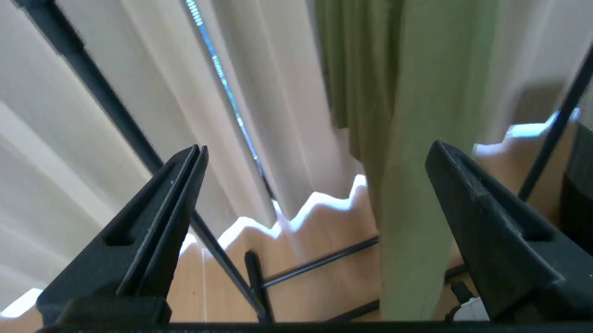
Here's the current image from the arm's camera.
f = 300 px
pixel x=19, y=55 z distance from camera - 491 mm.
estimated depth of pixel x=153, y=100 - 597 mm.
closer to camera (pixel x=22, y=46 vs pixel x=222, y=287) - Pixel x=22, y=46.
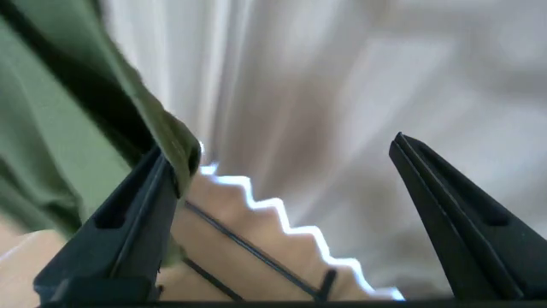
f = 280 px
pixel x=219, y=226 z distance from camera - 1013 mm.
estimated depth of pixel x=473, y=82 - 443 mm.
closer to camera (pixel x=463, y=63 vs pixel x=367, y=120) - Pixel x=463, y=63.
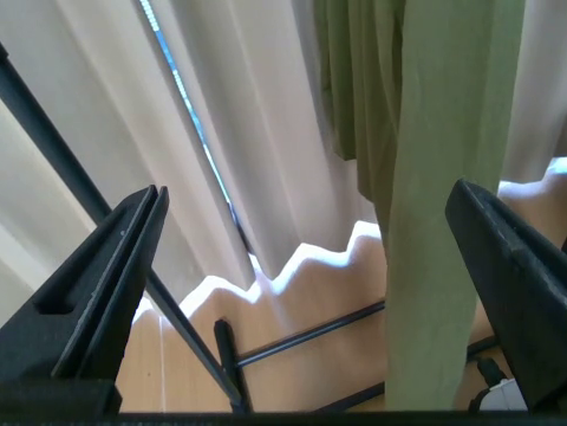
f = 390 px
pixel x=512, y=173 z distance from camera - 920 mm.
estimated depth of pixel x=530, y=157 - 881 mm.
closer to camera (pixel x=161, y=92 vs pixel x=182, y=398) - Pixel x=161, y=92.
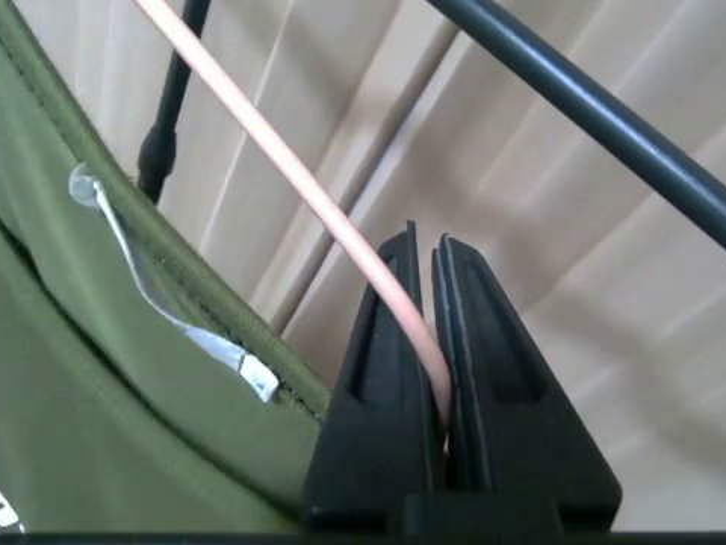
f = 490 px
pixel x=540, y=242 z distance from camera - 510 mm.
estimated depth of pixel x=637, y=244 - 458 mm.
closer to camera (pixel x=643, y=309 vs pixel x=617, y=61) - Pixel x=617, y=61.
